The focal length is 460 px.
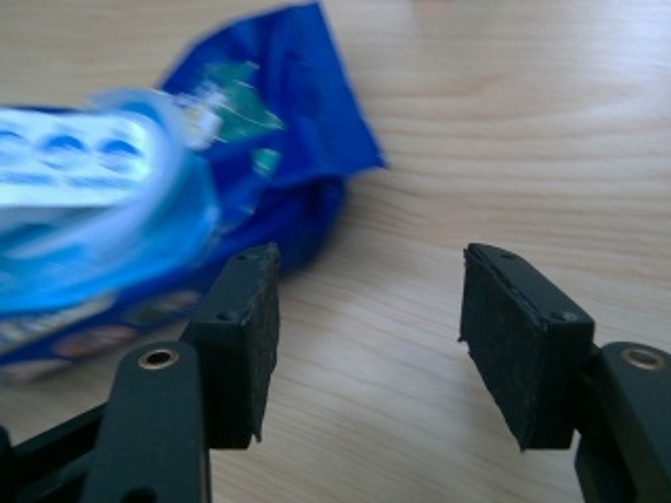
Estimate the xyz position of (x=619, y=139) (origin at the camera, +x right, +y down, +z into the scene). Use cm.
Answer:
(9.5, -3.8, 15.2)

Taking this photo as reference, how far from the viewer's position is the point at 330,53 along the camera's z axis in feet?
0.58

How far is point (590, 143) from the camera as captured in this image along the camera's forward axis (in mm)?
154

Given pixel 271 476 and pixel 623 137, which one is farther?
pixel 623 137

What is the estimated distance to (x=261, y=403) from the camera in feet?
0.26

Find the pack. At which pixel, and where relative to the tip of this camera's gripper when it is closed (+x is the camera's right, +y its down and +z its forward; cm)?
[99,210], offset (-8.3, -1.9, 3.0)

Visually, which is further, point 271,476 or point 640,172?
point 640,172

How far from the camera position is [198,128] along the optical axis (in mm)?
161

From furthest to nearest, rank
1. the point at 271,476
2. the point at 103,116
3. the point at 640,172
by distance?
1. the point at 103,116
2. the point at 640,172
3. the point at 271,476

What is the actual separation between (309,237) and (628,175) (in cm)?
10.4

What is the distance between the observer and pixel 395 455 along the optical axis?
4.62 inches

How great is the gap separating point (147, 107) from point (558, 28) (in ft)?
0.56

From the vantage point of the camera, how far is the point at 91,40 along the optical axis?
31.1 cm

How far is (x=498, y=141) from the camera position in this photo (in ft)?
0.54

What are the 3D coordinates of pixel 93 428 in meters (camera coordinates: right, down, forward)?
(-0.034, 0.025, 0.063)

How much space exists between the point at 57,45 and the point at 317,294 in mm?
304

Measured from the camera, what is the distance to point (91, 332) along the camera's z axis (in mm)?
143

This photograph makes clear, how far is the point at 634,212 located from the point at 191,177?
138 millimetres
